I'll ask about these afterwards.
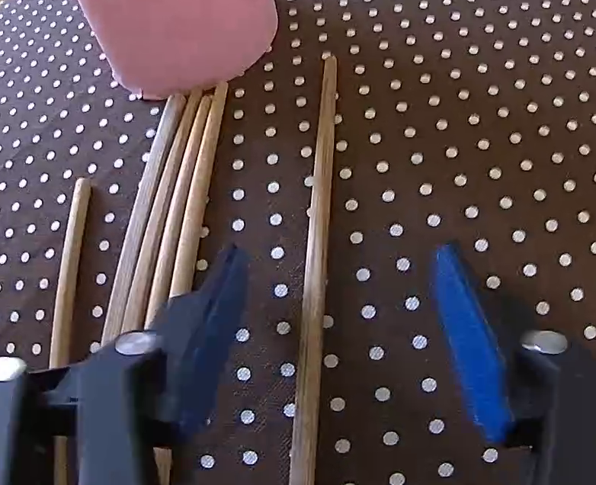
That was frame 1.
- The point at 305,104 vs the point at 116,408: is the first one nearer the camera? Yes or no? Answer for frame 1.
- no
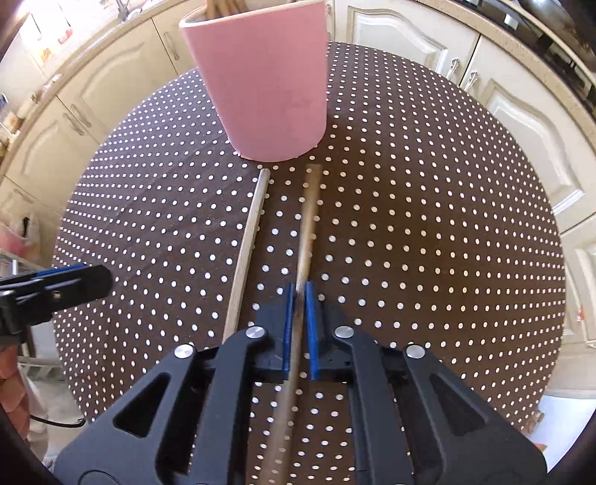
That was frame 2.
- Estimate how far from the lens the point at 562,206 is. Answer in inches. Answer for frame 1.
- 5.2 inches
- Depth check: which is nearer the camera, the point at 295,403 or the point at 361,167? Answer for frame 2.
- the point at 295,403
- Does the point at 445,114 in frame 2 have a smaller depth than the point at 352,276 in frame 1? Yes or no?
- no
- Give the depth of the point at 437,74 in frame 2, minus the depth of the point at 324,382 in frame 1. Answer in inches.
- 2.6 inches
